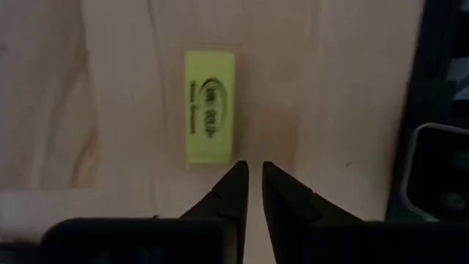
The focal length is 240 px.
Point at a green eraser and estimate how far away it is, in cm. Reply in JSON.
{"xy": [209, 83], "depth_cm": 10.4}
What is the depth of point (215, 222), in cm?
3.7
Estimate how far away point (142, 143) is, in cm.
11.2
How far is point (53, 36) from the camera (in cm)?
9.7
